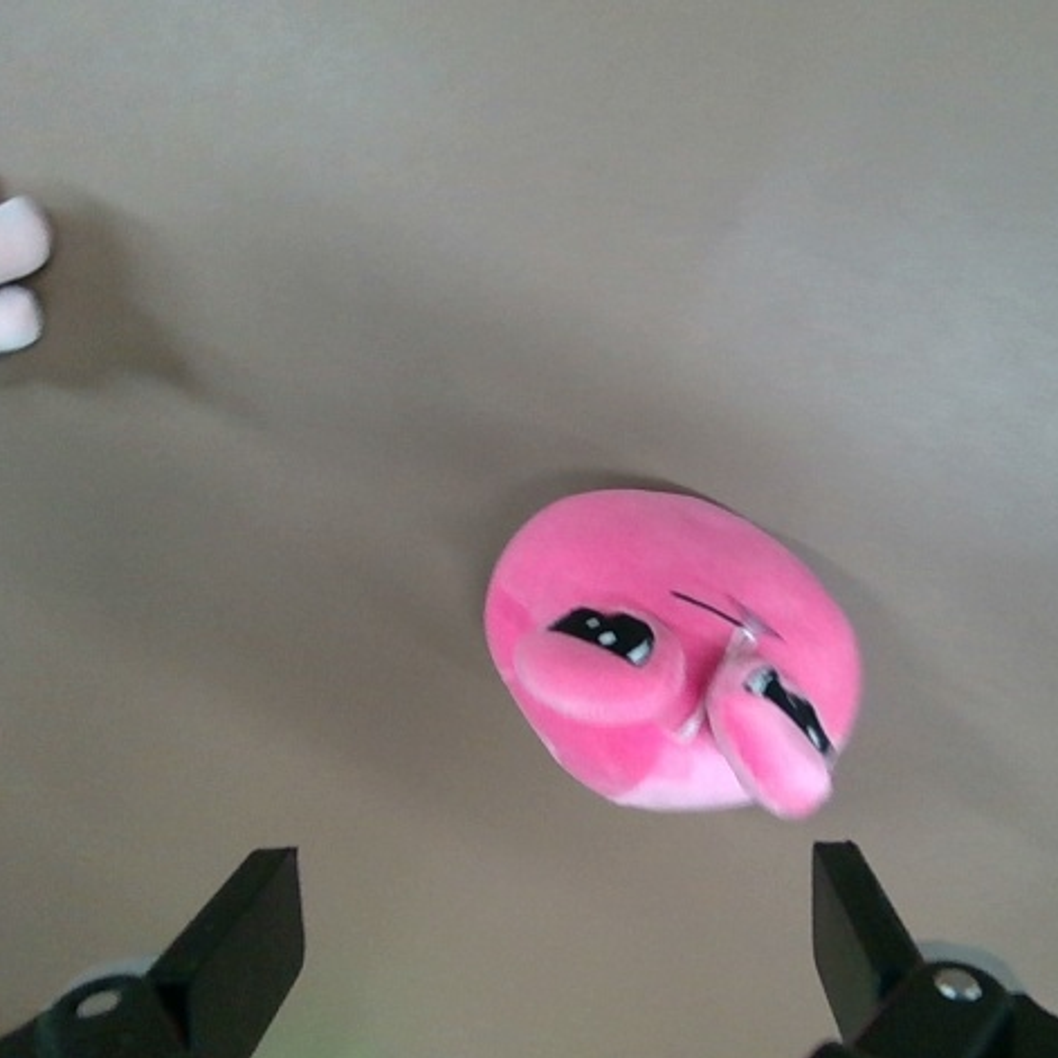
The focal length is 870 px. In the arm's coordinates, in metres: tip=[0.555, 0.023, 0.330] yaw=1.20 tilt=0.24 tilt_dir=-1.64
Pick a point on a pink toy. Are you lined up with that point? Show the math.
Pink toy: at (677, 657)
Spot straight below the gripper: (697, 594)
Gap right in the image ~ -0.002 m
Gap up in the image ~ -0.014 m
Image right, in the arm's axes = (cos(yaw), sin(yaw)) = (cos(1.20), sin(1.20)) = (0.362, 0.932)
Image up, in the arm's axes = (-sin(yaw), cos(yaw)) = (-0.932, 0.362)
Move = gap right * image right + gap up * image up = -0.002 * (0.362, 0.932) + (-0.014) * (-0.932, 0.362) = (0.012, -0.007) m
New position = tip + move = (0.555, 0.023) + (0.012, -0.007) = (0.567, 0.016) m
Length of the move = sqrt(0.012**2 + (-0.007)**2) = 0.014 m
Lined up (within 0.02 m)? 0.014 < 0.02, so yes
